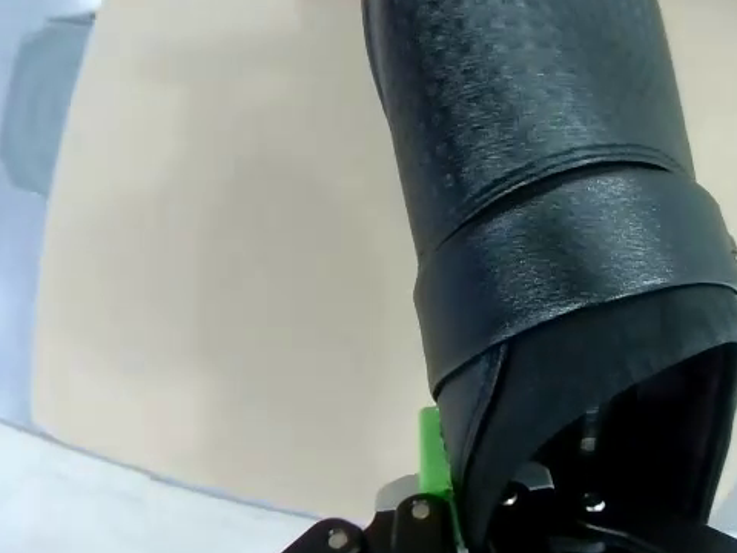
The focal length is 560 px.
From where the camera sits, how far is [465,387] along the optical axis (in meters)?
0.10

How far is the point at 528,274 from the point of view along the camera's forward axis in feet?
0.29

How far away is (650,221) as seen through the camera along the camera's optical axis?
0.09 m

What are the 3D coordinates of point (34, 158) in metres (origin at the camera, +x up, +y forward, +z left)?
(0.262, 1.108, 0.774)

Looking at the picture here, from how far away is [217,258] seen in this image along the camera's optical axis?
0.31 meters

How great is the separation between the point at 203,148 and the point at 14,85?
110.3cm

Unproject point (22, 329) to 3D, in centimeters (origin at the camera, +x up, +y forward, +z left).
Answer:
(-14.1, 126.0, 90.6)

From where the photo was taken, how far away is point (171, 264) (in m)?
0.31

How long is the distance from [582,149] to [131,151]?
10.18 inches

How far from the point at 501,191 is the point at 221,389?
0.941 feet

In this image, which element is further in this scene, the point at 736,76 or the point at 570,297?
the point at 736,76

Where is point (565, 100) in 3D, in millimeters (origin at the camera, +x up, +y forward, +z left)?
(32, 93, -35)

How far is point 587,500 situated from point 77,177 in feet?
0.97

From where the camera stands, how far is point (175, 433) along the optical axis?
35.2 centimetres

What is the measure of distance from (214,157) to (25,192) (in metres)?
1.12

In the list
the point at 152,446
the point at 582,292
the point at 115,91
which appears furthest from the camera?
the point at 152,446

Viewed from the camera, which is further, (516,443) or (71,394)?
(71,394)

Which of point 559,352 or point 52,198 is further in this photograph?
point 52,198

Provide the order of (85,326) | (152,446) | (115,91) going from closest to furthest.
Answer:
(115,91), (85,326), (152,446)

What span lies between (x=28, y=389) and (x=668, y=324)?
1.62 metres

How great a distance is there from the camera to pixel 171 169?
0.29 meters

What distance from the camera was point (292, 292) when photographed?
32.3 centimetres

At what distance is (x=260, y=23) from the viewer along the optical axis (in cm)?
26.5
